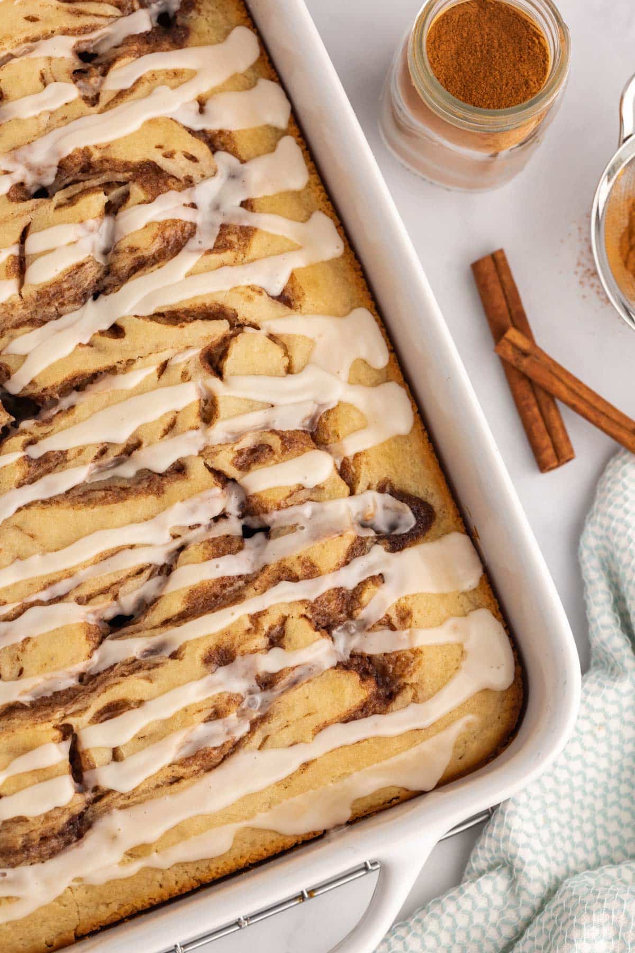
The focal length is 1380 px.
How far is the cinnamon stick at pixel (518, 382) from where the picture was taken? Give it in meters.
0.517
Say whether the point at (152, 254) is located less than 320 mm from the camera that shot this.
No.
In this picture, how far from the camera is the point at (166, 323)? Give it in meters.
0.450
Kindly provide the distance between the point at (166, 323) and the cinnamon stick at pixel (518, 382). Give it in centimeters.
14.2
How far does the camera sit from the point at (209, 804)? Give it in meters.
0.438
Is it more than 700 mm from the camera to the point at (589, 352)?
No.
